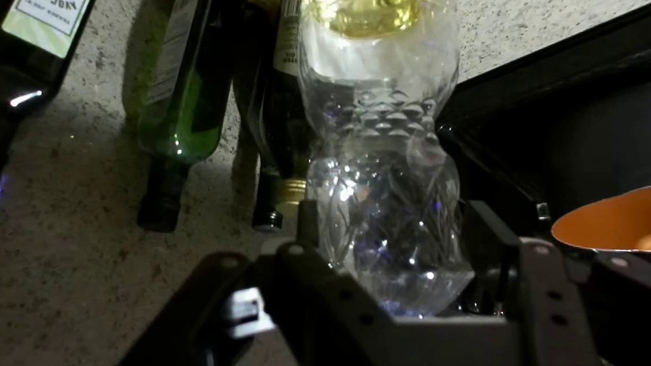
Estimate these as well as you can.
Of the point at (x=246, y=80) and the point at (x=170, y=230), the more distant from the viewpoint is the point at (x=246, y=80).
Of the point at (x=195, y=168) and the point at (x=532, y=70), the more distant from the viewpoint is the point at (x=532, y=70).
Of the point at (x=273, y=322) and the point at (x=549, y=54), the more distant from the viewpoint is the point at (x=549, y=54).
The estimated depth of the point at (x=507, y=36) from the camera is 20 inches.
